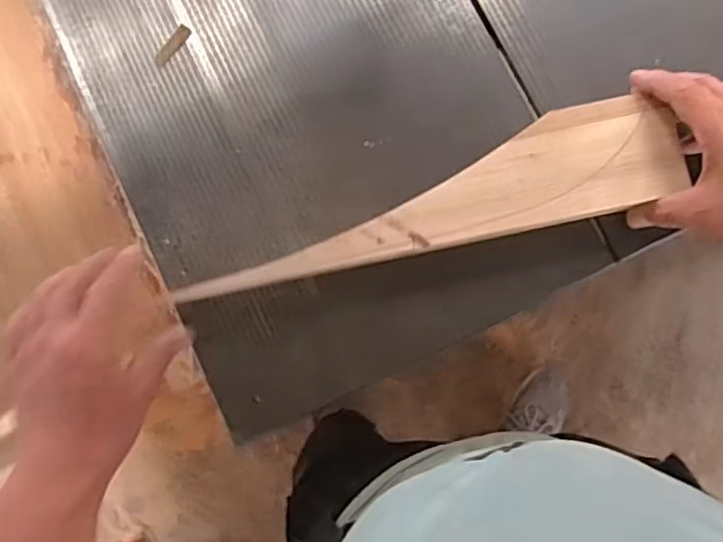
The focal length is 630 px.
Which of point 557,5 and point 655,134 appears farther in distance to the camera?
point 557,5

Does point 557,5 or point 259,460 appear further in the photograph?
point 259,460

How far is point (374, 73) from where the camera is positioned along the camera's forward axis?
0.508m

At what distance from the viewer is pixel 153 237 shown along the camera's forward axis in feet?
1.700

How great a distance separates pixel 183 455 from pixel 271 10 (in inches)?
43.42

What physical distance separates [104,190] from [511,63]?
35.3 centimetres

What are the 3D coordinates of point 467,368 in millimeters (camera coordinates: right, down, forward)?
(230, 210, 1379)

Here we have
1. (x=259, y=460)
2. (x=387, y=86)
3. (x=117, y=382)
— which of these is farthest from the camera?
(x=259, y=460)

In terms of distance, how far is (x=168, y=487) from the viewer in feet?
4.528

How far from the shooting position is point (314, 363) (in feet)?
1.682

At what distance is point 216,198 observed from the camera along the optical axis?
517 mm

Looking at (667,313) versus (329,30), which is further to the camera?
(667,313)

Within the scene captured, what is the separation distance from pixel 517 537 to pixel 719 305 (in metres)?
1.225

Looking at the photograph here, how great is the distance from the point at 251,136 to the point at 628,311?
1.089 m

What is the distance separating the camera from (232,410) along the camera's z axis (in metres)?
0.507

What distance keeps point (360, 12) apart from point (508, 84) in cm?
13.8

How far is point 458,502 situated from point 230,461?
1086 mm

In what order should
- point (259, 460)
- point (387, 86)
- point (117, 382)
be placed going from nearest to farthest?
point (117, 382), point (387, 86), point (259, 460)

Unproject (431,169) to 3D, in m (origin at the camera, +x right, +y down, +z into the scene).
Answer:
(0.057, -0.083, 0.508)

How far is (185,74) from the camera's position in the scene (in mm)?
525

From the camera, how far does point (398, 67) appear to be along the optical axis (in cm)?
50.7

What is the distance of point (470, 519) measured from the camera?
34.2 centimetres

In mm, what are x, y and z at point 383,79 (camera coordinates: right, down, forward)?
(18, -158, 507)
